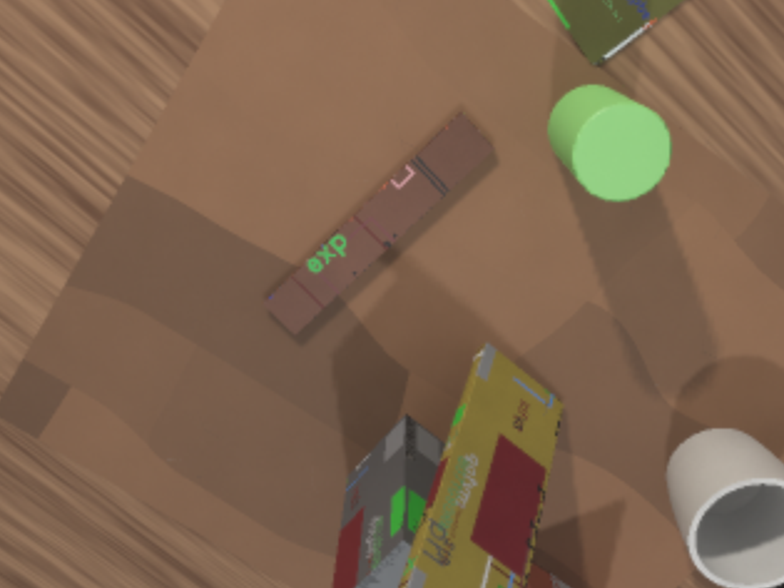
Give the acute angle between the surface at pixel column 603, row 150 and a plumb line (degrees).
roughly 90 degrees

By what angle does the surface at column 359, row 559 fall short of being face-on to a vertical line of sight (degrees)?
roughly 90 degrees

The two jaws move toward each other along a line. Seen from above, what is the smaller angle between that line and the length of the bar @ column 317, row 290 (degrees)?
roughly 44 degrees

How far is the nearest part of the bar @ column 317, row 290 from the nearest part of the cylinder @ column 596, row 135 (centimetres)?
roughly 2.1 centimetres

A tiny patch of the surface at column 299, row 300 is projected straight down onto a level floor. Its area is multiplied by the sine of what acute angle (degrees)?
roughly 90 degrees

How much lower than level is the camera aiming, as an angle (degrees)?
roughly 72 degrees

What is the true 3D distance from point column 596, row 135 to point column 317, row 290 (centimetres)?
roughly 13.5 centimetres

